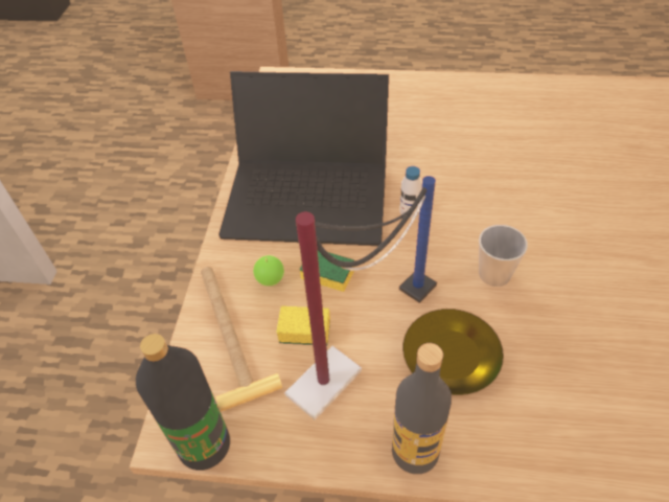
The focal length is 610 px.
* **the bottle seen at (410, 188) camera distance:** 124 centimeters
* **the cup seen at (503, 248) depth:** 118 centimeters
* **the hammer seen at (235, 352) depth from viewpoint:** 107 centimeters
* **pixel (339, 224) z distance from camera:** 128 centimeters
* **distance camera to pixel (307, 166):** 140 centimeters
* **depth order pixel (335, 367) vs pixel (216, 499) - farther:** pixel (216, 499)
* **depth to pixel (76, 219):** 249 centimeters
* **range the bottle seen at (410, 188) to the hammer seen at (235, 352):** 48 centimeters
